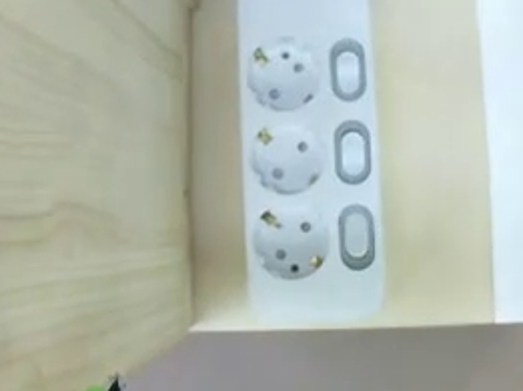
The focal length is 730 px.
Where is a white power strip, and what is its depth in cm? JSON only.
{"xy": [307, 79], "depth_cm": 36.0}
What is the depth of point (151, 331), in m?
0.320
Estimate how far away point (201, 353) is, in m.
0.446
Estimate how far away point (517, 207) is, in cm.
38.7
